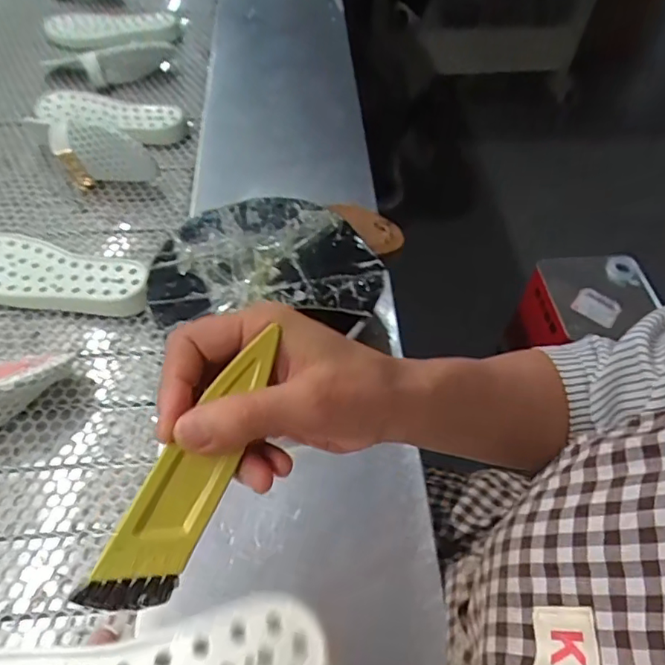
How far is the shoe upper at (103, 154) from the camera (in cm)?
74.5
